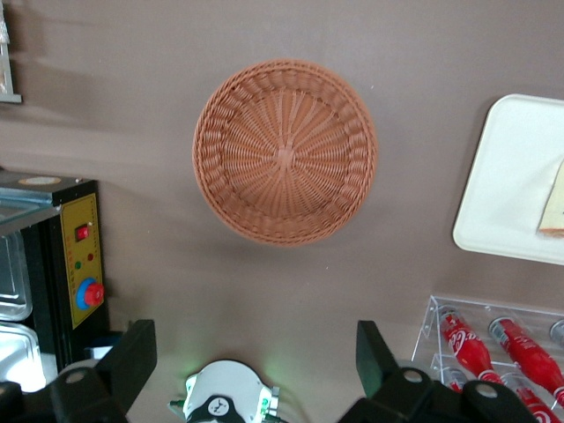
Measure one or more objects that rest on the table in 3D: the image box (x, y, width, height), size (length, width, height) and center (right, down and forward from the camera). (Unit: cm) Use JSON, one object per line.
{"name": "round wicker basket", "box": [193, 59, 184, 187], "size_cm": [28.5, 28.5, 5.5], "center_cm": [0.5, -9.1, 57.2]}

